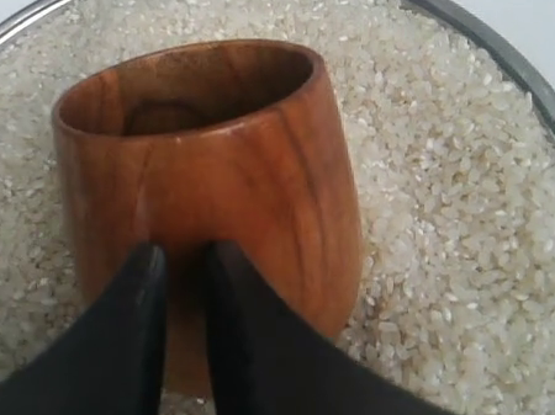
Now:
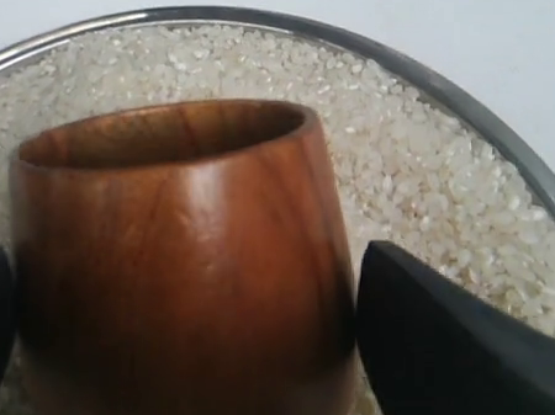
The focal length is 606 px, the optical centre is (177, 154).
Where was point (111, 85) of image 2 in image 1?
[134, 23]
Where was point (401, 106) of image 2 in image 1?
[386, 13]
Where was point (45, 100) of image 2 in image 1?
[76, 43]
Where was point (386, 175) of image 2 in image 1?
[378, 72]
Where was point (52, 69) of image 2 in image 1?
[76, 17]
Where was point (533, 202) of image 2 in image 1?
[503, 78]
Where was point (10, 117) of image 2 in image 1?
[46, 61]
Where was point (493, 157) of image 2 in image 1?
[468, 46]
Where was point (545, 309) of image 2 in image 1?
[518, 160]
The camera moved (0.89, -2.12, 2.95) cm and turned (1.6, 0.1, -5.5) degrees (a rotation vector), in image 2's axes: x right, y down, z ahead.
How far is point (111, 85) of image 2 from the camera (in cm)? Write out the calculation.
Match in image 1: (134, 23)
Lens distortion: small
With the camera's turn undone = (134, 23) rotated by (-1.6, -0.1, 5.5) degrees = (145, 37)
Disparity in y = 37 - 85 = -48 px
Pixels from centre = 37 - 154 = -117 px
Depth = (focal length * move down - pixels from centre * move ahead) / disparity = (606 * (-2.12) - (-117) * 2.95) / (-48) = (-1284.72 - (-345.15)) / (-48) = -939.57 / (-48) = 19.6 cm
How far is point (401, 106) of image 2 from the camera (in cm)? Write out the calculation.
Match in image 1: (386, 13)
Lens distortion: small
With the camera's turn undone = (386, 13) rotated by (-1.6, -0.1, 5.5) degrees = (395, 51)
Disparity in y = 51 - 106 = -55 px
Pixels from centre = 51 - 154 = -103 px
Depth = (focal length * move down - pixels from centre * move ahead) / disparity = (606 * (-2.12) - (-103) * 2.95) / (-55) = (-1284.72 - (-303.85)) / (-55) = -980.87 / (-55) = 17.8 cm
